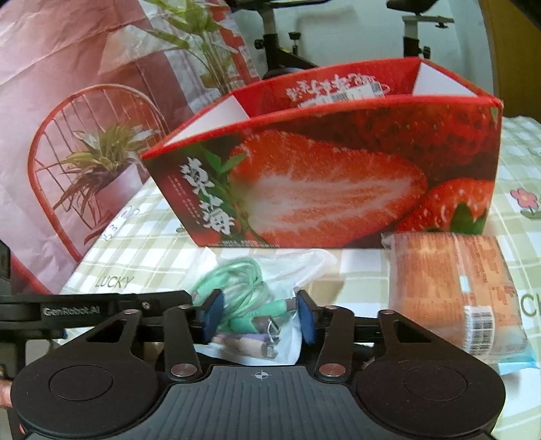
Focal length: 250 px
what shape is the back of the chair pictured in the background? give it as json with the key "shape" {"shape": "rounded"}
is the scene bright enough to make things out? yes, it's well lit
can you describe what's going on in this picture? a black gripper is reaching in from the bottom of the frame towards a clear plastic package with something green in it. it's on a pale patterned cloth, along with some other packaged goods and a big printed carton. behind that there's a pinkish panel with a picture of plants and a round-backed chair.
What's the depth of the spot at column 153, row 49 in this frame? Use a full sentence. The spot at column 153, row 49 sits 543 millimetres from the camera.
At what distance from the camera does the spot at column 390, row 326 appear? Use a full sentence. The camera is separated from the spot at column 390, row 326 by 74 millimetres.
For this photo, is the wrapped orange cake packet seen at column 453, row 291 or the red strawberry box seen at column 338, row 176 closer to the camera? Use a full sentence. Of the wrapped orange cake packet seen at column 453, row 291 and the red strawberry box seen at column 338, row 176, the camera is closer to the wrapped orange cake packet.
Give the depth of the spot at column 193, row 87 relative to the camera. Use a full sentence. The range from the camera to the spot at column 193, row 87 is 693 millimetres.
